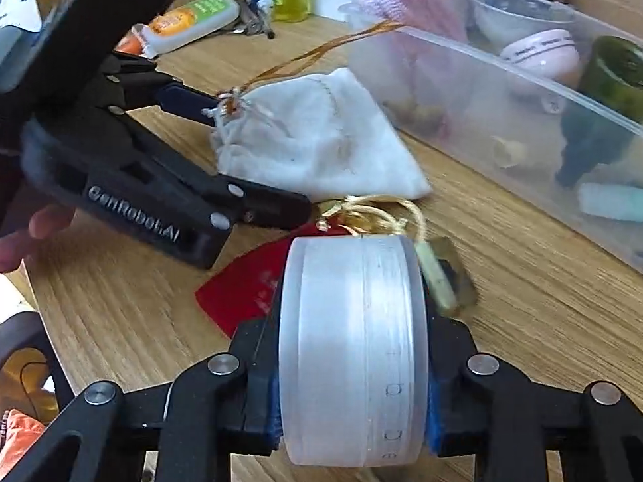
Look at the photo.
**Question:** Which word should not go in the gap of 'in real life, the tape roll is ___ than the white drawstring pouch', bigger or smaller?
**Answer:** Bigger.

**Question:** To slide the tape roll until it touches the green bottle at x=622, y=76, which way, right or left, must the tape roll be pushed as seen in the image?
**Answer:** Right.

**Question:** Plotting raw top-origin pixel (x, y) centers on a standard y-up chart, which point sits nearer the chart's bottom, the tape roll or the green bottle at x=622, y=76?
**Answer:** The green bottle.

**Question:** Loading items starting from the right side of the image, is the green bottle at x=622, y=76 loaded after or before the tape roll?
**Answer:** Before.

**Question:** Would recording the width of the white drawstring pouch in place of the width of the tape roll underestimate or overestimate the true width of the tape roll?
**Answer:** Overestimate.

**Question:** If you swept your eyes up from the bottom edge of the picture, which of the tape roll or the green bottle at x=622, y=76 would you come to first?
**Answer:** The tape roll.

